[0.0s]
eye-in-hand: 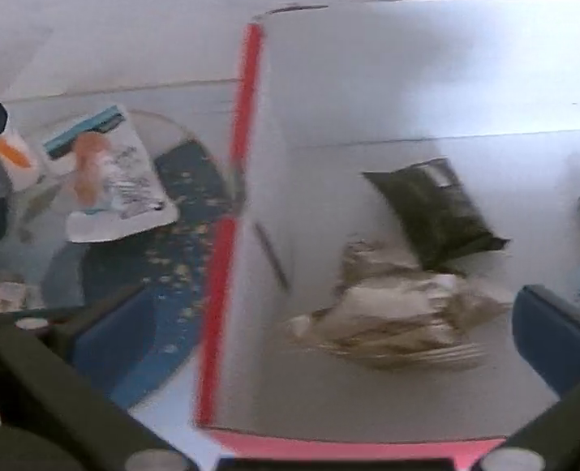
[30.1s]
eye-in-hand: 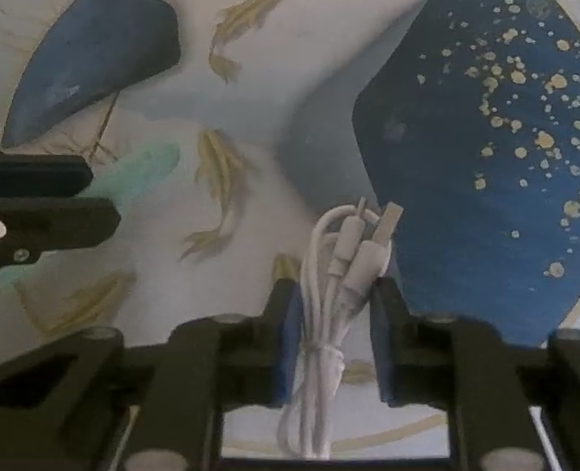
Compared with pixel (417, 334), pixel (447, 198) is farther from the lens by 0.096 m.
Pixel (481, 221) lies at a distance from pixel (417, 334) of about 0.102 m.
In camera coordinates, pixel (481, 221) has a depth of 0.191 m.
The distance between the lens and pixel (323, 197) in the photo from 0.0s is 0.365 m.
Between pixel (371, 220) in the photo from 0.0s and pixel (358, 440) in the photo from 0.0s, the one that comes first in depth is pixel (358, 440) in the photo from 0.0s.
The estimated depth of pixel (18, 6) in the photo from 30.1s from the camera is 0.251 m.
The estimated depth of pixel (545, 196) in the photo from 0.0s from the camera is 0.353 m.
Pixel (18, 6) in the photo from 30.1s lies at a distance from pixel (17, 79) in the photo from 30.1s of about 0.047 m.
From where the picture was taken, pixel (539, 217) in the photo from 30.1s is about 0.189 m away.
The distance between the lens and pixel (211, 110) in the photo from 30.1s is 0.217 m.
